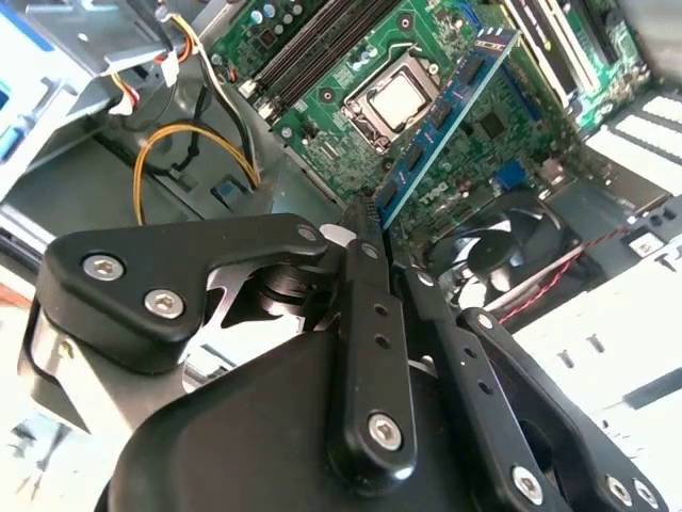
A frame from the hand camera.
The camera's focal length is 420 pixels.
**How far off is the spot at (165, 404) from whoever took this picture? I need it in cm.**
7.1

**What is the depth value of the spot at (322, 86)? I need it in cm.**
31.9

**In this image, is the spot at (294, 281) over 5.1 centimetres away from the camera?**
yes

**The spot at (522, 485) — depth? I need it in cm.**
6.5

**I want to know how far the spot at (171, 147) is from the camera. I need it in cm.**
35.0

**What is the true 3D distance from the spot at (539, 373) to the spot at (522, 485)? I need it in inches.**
1.9

